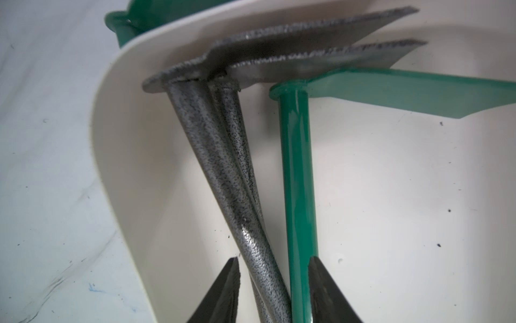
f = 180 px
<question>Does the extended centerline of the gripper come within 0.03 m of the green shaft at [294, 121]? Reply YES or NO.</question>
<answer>NO</answer>
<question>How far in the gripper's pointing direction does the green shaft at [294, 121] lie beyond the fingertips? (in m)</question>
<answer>0.052 m</answer>
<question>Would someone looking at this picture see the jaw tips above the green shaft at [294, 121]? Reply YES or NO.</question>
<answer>NO</answer>
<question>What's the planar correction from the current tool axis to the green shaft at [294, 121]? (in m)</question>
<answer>right by 0.019 m, up by 0.057 m</answer>
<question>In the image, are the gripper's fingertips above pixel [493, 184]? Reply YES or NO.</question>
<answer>NO</answer>
